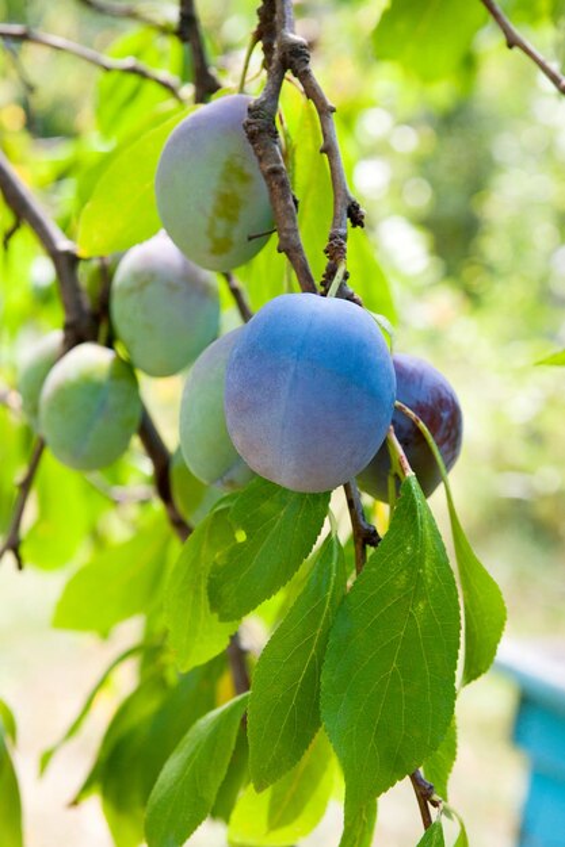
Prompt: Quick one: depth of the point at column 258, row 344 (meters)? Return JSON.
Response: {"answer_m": 0.33}

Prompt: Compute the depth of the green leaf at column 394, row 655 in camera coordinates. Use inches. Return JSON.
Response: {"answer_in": 13}

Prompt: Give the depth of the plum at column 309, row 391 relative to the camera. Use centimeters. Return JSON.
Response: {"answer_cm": 33}

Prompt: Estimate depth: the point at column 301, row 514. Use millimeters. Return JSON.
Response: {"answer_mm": 365}

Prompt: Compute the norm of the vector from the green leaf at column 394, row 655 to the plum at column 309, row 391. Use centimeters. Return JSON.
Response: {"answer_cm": 6}

